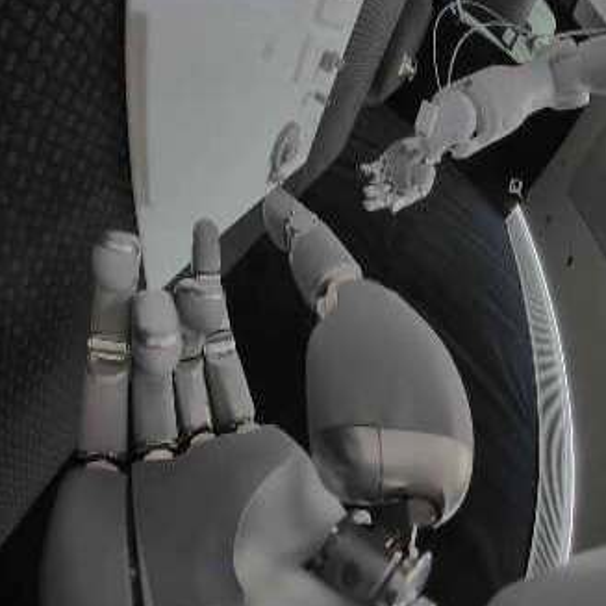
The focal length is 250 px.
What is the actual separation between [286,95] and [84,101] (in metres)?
0.240

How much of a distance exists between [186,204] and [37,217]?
0.136m

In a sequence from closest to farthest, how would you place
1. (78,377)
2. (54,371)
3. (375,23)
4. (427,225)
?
(54,371), (78,377), (375,23), (427,225)

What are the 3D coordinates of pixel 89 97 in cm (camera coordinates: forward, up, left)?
(8.0, 8.8, 10.9)

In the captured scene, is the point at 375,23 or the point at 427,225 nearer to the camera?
the point at 375,23

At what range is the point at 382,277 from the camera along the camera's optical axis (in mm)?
1193

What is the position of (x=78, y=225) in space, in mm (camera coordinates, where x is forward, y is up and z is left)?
(115, 40, 145)

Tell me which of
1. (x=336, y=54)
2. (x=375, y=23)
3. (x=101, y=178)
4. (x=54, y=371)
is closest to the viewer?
(x=101, y=178)

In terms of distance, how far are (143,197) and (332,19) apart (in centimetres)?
29.1

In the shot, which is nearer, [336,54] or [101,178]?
[101,178]

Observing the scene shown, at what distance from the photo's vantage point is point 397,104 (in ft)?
7.424

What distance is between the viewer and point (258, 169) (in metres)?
0.314

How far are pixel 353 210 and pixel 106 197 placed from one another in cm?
134.2

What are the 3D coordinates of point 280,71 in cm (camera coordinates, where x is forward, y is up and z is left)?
(22.1, 19.9, 1.6)

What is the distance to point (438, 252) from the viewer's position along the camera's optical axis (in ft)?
4.738

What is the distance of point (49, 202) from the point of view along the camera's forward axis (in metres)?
0.087

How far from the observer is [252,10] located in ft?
0.442

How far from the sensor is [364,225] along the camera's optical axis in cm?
132.8

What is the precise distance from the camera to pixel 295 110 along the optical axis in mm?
309

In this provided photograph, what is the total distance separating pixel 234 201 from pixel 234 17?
7.68 inches

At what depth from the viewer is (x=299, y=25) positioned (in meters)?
0.195

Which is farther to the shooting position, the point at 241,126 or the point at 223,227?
the point at 223,227

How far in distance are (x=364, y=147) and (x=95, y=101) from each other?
1.956 meters
